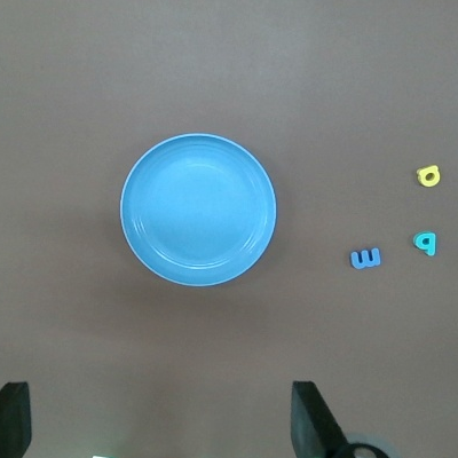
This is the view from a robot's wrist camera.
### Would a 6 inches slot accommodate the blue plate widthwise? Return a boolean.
False

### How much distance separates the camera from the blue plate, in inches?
~22.9 inches.

